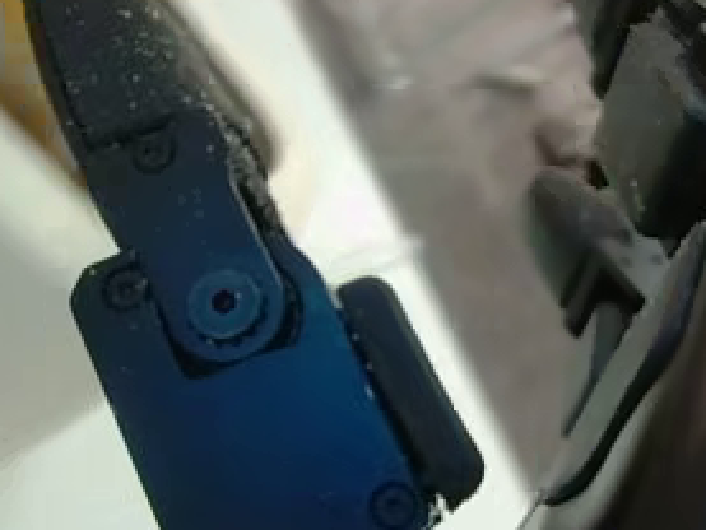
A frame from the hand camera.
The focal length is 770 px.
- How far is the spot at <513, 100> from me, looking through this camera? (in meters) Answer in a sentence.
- The distance from the camera to the spot at <513, 100> is 2.826 meters.
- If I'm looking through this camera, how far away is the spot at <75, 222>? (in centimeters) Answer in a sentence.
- The spot at <75, 222> lies at roughly 17.5 centimeters from the camera.
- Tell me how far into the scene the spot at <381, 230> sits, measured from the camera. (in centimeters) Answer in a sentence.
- The distance between the lens and the spot at <381, 230> is 68.0 centimeters.
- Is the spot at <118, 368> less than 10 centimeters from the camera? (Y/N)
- Y.
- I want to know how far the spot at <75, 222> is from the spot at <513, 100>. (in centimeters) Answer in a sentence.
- Measured in 3D, the distance from the spot at <75, 222> to the spot at <513, 100> is 279.0 centimeters.
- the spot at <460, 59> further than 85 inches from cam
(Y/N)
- Y.
